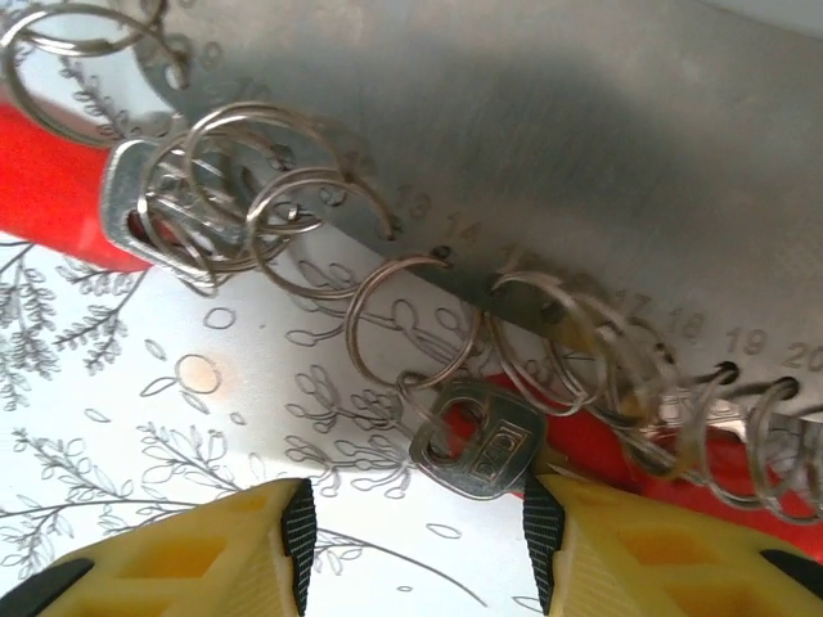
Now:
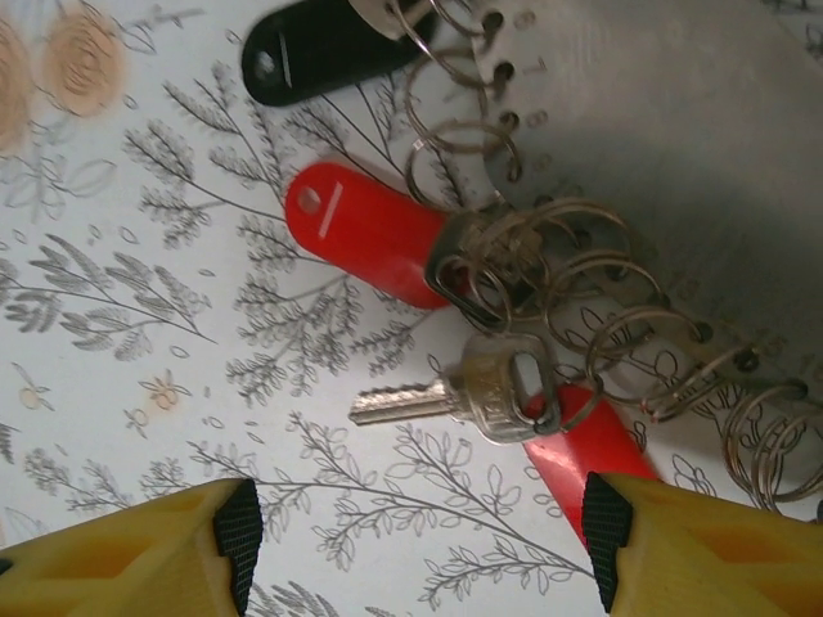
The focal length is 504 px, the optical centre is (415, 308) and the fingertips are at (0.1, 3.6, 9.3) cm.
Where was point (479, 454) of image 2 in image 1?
[234, 444]
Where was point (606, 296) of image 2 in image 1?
[327, 227]
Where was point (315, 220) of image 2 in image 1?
out of view
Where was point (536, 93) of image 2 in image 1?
out of view
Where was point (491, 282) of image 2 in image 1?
[187, 227]
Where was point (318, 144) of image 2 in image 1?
out of view
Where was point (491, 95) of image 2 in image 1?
out of view
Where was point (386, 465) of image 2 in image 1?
[140, 472]
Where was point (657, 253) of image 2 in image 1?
[376, 165]
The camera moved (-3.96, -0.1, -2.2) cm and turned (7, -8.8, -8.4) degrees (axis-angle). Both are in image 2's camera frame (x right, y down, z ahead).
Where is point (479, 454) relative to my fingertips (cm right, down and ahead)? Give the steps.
Same point in image 1: (234, 444)
Lens distortion: small
With the camera's turn undone = (234, 444) rotated by (-7, 8.8, 8.4) degrees = (290, 482)
Disparity in x = 290 - 479 = -189 px
Pixels from centre = 290 - 415 = -125 px
Depth = (focal length · move right - pixels from centre · move ahead) / disparity = (504 · (-3.96) - (-125) · (-2.2)) / (-189) = (-1995.84 - 275) / (-189) = -2270.84 / (-189) = 12.0 cm
Right of the camera = (x - centre x) · depth / focal length = (479 - 415) · 12.0 / 504 = 1.5 cm
Down from the camera = (y - centre y) · depth / focal length = (454 - 308) · 12.0 / 504 = 3.5 cm
From the fingertips = (right, down, depth) - fingertips = (1.5, 3.5, 12.0) - (0.1, 3.6, 9.3) = (1.4, -0.1, 2.7) cm
Between the fingers? no
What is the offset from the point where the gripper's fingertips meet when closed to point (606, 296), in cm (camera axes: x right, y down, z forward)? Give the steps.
Same point in image 1: (327, 227)
Lens distortion: small
With the camera's turn undone = (327, 227) rotated by (-7, 8.8, 8.4) degrees = (414, 284)
Disparity in x = 414 - 606 = -192 px
Pixels from centre = 414 - 415 = -1 px
Depth = (focal length · move right - pixels from centre · move ahead) / disparity = (504 · (-3.96) - (-1) · (-2.2)) / (-192) = (-1995.84 - 2.2) / (-192) = -1998.04 / (-192) = 10.4 cm
Right of the camera = (x - centre x) · depth / focal length = (606 - 415) · 10.4 / 504 = 3.9 cm
Down from the camera = (y - centre y) · depth / focal length = (296 - 308) · 10.4 / 504 = -0.2 cm
From the fingertips = (right, down, depth) - fingertips = (3.9, -0.2, 10.4) - (0.1, 3.6, 9.3) = (3.8, -3.8, 1.1) cm
Between the fingers? no
